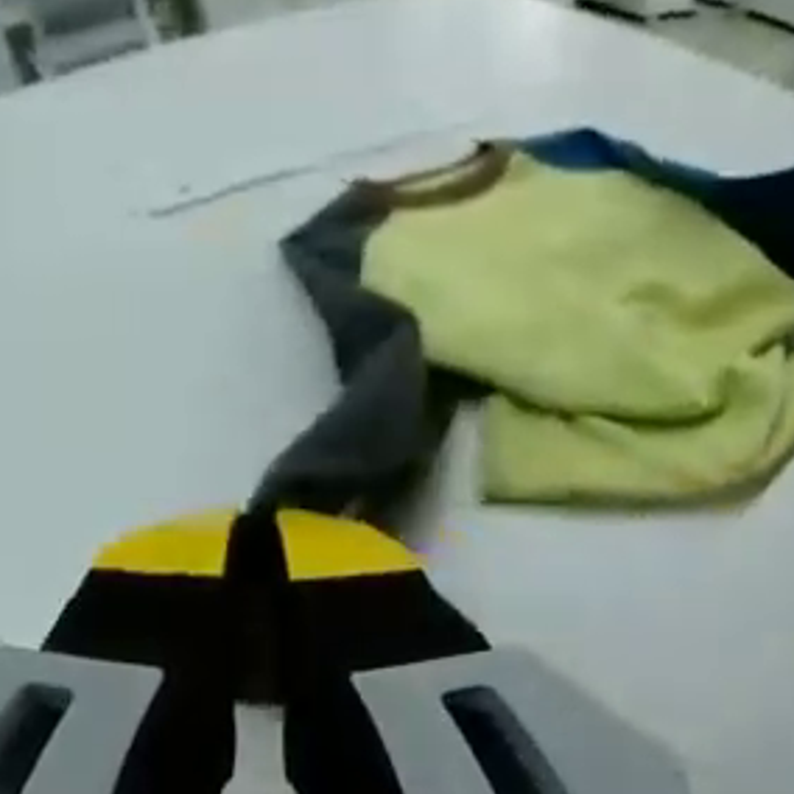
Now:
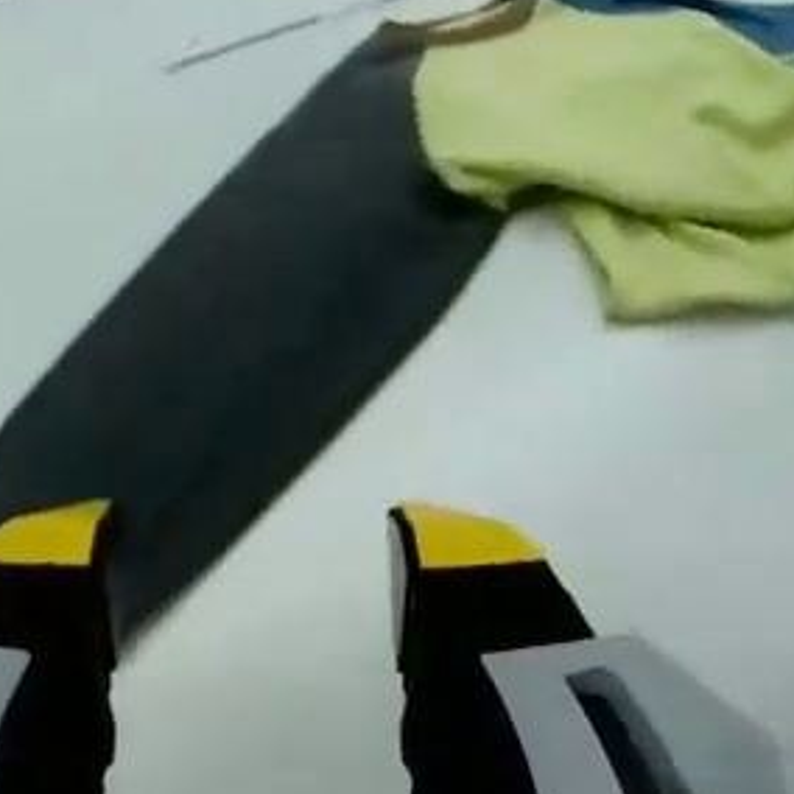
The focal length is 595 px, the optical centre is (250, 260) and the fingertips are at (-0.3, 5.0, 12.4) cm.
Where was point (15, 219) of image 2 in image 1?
[1, 352]
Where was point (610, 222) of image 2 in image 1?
[511, 407]
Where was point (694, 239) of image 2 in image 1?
[591, 430]
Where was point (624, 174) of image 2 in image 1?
[533, 366]
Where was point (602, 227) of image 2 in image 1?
[502, 411]
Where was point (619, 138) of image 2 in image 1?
[542, 322]
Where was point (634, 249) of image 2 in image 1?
[527, 435]
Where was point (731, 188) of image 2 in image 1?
[637, 384]
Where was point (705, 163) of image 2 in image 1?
[618, 356]
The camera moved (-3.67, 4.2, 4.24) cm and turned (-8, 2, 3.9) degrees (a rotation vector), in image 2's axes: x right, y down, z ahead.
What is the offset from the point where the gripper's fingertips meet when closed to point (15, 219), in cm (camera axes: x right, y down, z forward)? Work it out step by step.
Same point in image 1: (1, 352)
Lens distortion: too large to triangulate
Depth ≈ 32.6 cm
Right of the camera ≈ -13.7 cm
Down from the camera ≈ -2.4 cm
From the fingertips = (right, down, depth) − fingertips = (-13.7, -2.4, 32.6) − (-0.3, 5.0, 12.4) = (-13.4, -7.4, 20.2) cm
Between the fingers? no
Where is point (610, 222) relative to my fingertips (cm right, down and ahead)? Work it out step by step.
Same point in image 1: (511, 407)
Lens distortion: too large to triangulate
Depth ≈ 21.8 cm
Right of the camera ≈ 15.2 cm
Down from the camera ≈ -1.6 cm
From the fingertips = (right, down, depth) − fingertips = (15.2, -1.6, 21.8) − (-0.3, 5.0, 12.4) = (15.5, -6.6, 9.4) cm
Between the fingers? no
